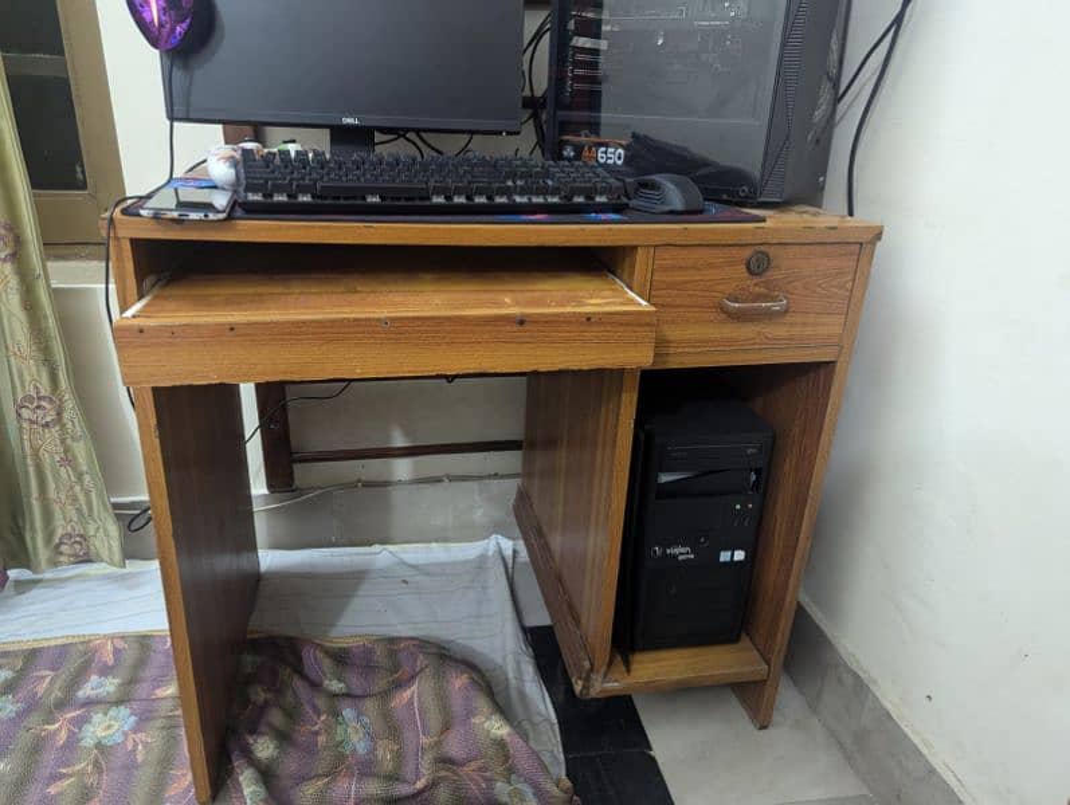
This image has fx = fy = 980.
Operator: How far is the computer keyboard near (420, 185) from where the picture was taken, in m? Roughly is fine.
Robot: approx. 1.15 m
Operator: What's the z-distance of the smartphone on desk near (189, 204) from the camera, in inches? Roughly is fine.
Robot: approx. 42 in
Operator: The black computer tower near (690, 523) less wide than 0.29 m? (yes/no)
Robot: yes
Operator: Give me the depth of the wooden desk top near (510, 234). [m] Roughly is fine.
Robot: approx. 1.14 m
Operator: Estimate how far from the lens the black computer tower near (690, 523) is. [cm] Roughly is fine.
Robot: approx. 139 cm
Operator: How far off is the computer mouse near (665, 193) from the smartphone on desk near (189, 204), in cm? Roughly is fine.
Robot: approx. 56 cm
